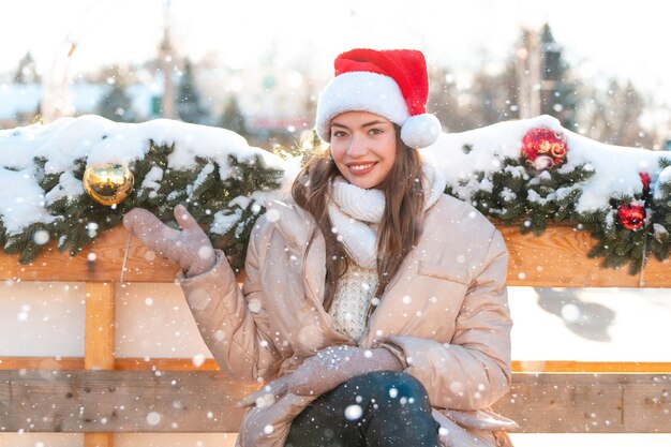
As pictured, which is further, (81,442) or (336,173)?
(81,442)

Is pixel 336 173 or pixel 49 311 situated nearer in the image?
pixel 336 173

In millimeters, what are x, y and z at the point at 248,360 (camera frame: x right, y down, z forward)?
(-291, 457, 2963)

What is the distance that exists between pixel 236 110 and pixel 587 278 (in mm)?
21087

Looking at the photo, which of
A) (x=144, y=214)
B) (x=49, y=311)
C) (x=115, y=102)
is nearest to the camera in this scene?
(x=144, y=214)

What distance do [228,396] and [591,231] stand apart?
1.53 meters

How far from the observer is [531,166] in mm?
3375

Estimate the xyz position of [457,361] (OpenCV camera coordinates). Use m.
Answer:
(0.37, 0.42, 2.71)

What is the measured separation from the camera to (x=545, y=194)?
3326mm

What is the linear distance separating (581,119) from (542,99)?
3.22 m

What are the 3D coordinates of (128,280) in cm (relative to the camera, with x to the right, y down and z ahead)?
(-79, 22, 339)

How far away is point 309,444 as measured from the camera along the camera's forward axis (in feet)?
8.45

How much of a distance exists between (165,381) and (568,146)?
180 centimetres

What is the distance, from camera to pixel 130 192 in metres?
3.30

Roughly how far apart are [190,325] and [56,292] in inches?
22.2

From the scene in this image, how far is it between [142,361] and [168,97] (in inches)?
597

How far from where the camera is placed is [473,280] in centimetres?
289

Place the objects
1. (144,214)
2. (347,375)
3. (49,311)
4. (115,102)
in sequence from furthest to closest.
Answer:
(115,102) → (49,311) → (144,214) → (347,375)

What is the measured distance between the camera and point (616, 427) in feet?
11.5

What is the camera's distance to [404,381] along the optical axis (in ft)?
7.78

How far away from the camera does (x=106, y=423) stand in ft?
11.3

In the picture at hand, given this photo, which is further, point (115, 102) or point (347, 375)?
point (115, 102)

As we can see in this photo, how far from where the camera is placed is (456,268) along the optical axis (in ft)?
9.40
